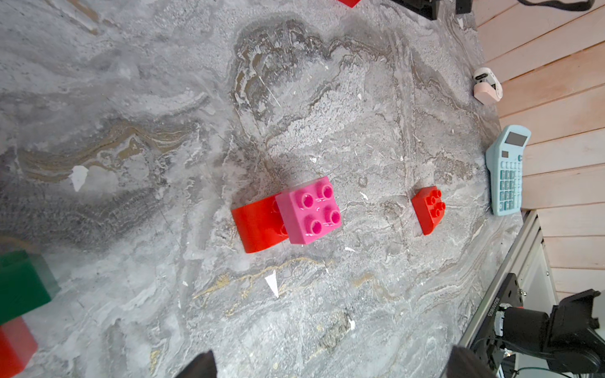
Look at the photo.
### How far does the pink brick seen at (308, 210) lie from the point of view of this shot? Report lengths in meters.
Approximately 0.171m.

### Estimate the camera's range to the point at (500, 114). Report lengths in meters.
I'd say 0.571m.

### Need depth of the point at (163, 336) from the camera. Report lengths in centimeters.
Roughly 17.1cm from the viewpoint.

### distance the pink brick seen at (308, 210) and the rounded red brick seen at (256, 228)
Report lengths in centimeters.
About 4.4cm apart.

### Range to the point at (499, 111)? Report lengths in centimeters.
The point at (499, 111) sits about 57.0cm away.

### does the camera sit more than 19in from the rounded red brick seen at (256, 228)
no

